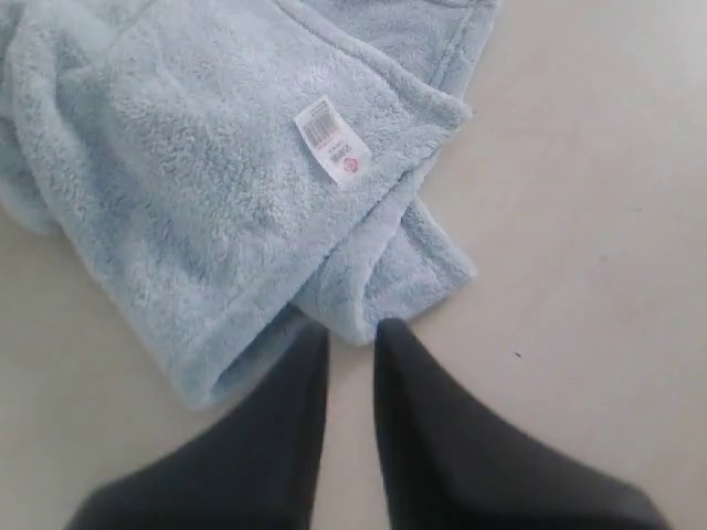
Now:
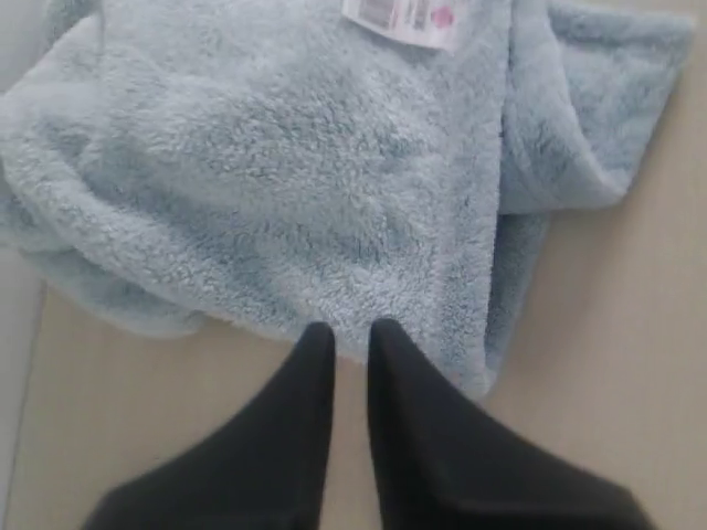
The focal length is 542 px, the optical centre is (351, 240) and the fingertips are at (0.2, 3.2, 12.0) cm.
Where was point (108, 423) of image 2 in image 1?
out of view
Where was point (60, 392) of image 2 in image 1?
out of view
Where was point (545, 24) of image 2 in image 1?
[398, 214]
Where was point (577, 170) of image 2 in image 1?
[346, 308]
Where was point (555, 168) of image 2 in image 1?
[336, 298]
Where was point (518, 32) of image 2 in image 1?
[380, 207]
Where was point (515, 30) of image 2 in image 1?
[380, 204]
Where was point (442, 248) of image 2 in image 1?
[242, 299]
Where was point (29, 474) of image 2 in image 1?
out of view
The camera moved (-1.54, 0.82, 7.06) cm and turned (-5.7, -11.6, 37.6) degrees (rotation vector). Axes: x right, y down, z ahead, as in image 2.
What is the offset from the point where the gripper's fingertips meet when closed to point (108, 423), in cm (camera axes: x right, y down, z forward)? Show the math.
Same point in image 1: out of view, so can't triangulate
Depth by eye ≈ 27.3 cm
Right of the camera ≈ -12.1 cm
Down from the camera ≈ 9.1 cm
From the fingertips = (right, down, depth) - fingertips = (-12.1, 9.1, 27.3) - (0.2, 3.2, 12.0) = (-12.3, 5.9, 15.3) cm
Between the fingers? no
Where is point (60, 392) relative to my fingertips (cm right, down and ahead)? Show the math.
Same point in image 1: out of view, so can't triangulate
Depth by eye ≈ 28.9 cm
Right of the camera ≈ -15.3 cm
Down from the camera ≈ 8.0 cm
From the fingertips = (right, down, depth) - fingertips = (-15.3, 8.0, 28.9) - (0.2, 3.2, 12.0) = (-15.5, 4.8, 16.9) cm
Between the fingers? no
